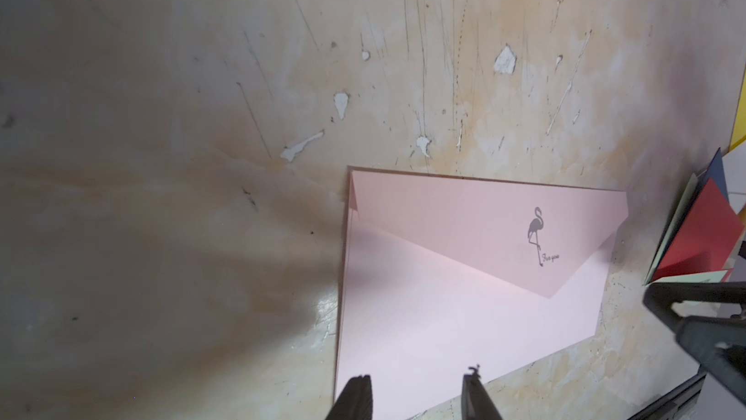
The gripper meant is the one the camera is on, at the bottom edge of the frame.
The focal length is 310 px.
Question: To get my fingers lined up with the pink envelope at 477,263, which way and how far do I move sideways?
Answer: Right by 1.4 inches

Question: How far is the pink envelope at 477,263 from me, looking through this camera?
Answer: 6.1 inches

